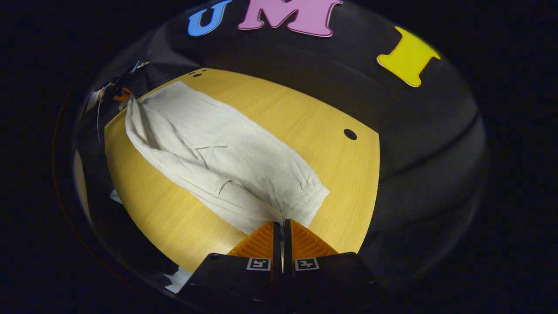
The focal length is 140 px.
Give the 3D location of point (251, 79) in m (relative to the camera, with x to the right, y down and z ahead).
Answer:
(-0.134, -0.445, 0.561)

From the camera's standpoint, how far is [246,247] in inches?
3.21

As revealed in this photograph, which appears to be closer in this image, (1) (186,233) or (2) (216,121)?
(1) (186,233)

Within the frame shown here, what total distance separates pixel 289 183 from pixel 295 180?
0.055 feet

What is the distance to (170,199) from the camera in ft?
0.687

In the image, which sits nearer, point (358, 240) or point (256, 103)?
point (358, 240)

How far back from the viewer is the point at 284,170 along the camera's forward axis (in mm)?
302

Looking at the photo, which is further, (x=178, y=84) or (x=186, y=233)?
(x=178, y=84)

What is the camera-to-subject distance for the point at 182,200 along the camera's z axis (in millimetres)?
216

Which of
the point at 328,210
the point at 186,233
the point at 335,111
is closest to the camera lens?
the point at 186,233

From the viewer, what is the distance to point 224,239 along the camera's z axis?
0.193m

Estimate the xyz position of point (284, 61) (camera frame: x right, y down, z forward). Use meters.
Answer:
(0.020, -0.430, 0.408)

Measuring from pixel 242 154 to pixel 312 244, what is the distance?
0.257 m

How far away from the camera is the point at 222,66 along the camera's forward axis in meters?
0.552

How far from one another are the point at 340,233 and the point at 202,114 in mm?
499

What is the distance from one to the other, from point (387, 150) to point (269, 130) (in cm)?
54.2

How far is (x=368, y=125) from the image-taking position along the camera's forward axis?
505 millimetres

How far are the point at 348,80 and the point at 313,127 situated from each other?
251mm

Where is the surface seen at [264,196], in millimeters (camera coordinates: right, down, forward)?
(-29, 77, 256)

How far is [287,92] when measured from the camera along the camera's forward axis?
525mm

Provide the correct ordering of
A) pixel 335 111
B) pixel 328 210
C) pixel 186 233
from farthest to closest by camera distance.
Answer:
pixel 335 111, pixel 328 210, pixel 186 233

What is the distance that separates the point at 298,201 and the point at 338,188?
10.6 centimetres

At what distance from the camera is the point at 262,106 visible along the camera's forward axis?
0.438 meters
